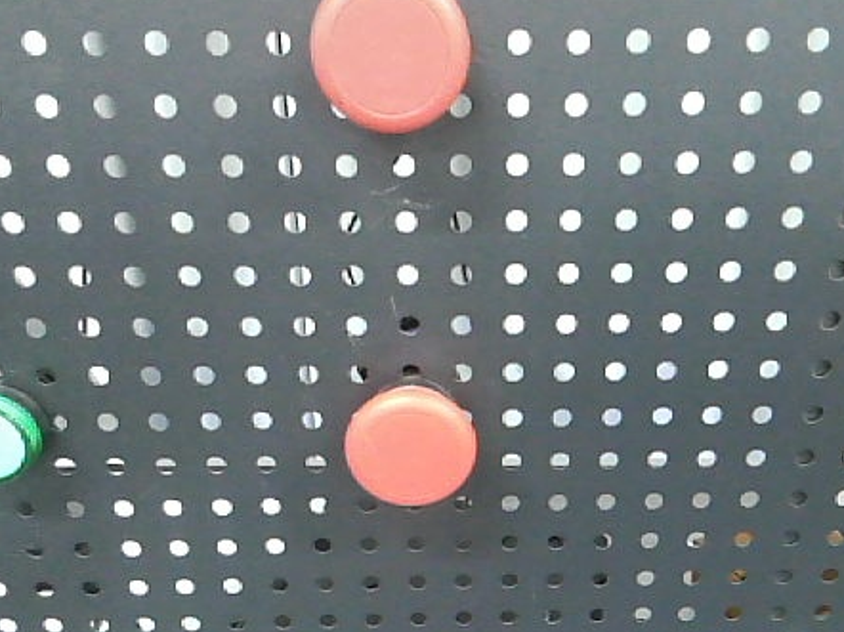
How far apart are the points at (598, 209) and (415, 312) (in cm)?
6.1
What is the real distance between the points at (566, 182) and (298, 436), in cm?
11.4
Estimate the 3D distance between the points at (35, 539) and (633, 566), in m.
0.202
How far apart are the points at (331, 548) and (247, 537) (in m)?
0.028
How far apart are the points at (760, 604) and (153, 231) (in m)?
0.236
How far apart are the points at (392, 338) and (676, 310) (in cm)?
8.6
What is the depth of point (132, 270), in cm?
27.4
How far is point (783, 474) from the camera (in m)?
0.309
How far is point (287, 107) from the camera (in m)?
0.255
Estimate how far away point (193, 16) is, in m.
0.246
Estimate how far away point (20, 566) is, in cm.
31.9
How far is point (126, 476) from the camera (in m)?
0.304
